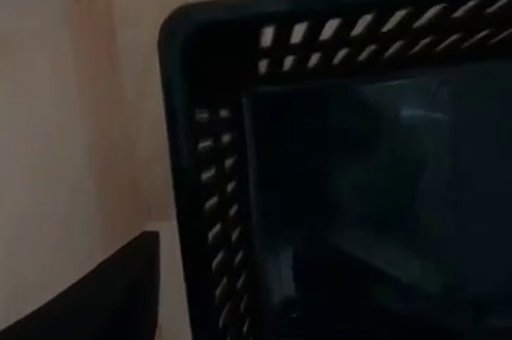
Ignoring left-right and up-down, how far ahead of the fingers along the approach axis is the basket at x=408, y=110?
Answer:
approximately 5.0 cm
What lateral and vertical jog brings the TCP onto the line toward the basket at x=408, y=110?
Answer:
right by 5.8 cm, up by 2.5 cm
